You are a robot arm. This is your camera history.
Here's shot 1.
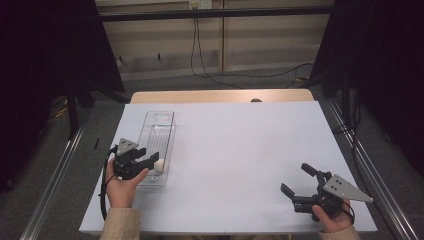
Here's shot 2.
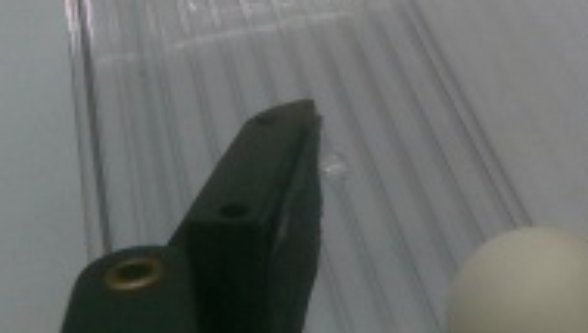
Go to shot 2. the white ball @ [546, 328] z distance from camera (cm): 12.6
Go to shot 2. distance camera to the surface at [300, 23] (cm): 22.5
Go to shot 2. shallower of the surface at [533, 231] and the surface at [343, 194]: surface at [533, 231]
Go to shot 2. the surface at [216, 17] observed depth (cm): 22.8
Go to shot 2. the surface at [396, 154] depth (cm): 19.5
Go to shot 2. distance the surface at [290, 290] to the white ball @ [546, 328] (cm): 6.9
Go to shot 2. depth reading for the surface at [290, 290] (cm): 7.9
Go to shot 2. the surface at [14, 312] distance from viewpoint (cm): 17.7
